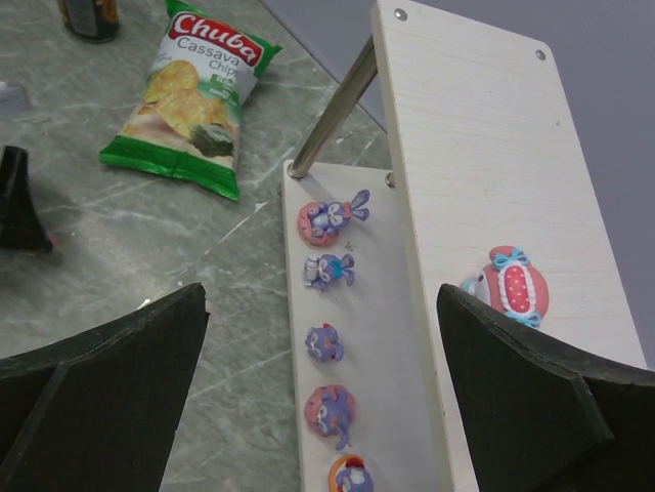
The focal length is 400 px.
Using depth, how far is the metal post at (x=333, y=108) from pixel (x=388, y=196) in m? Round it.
The segment joining the metal post at (x=333, y=108) and pixel (x=388, y=196) has a length of 0.22 m.

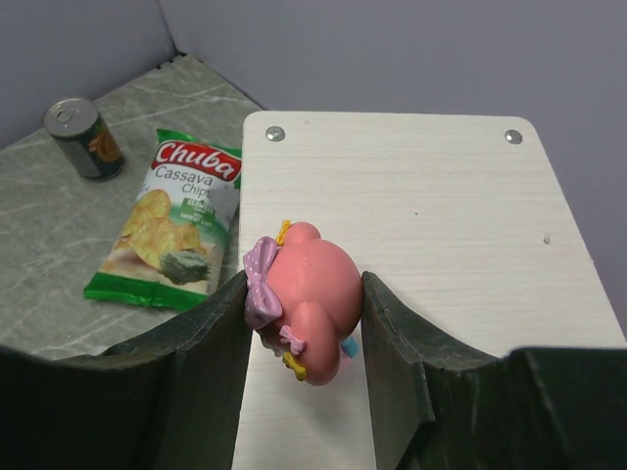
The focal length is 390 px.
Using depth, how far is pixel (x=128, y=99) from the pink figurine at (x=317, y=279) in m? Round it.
The segment joining pixel (x=128, y=99) and the pink figurine at (x=317, y=279) has a length of 0.73 m.

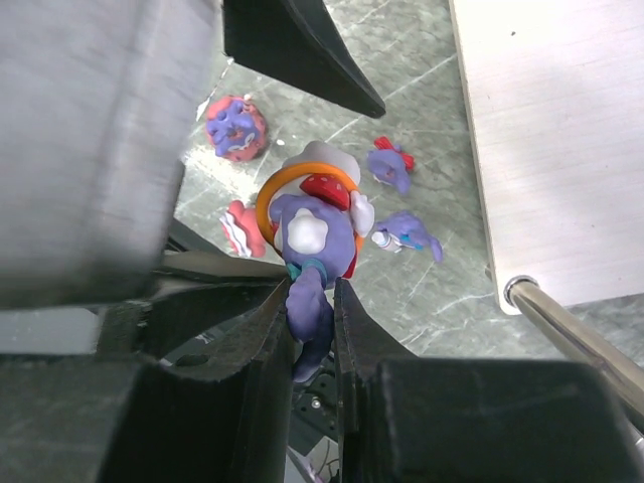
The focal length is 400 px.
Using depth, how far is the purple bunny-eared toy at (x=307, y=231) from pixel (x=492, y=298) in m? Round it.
The segment joining the purple bunny-eared toy at (x=307, y=231) and pixel (x=492, y=298) has a length of 0.34 m.

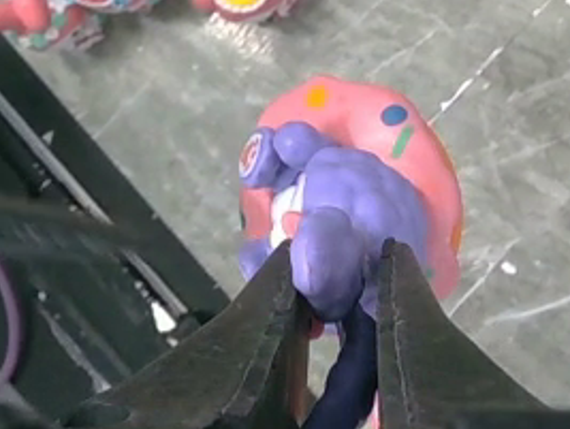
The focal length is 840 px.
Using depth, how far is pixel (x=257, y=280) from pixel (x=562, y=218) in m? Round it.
The segment joining pixel (x=257, y=280) and pixel (x=562, y=218) has a length of 0.33 m.

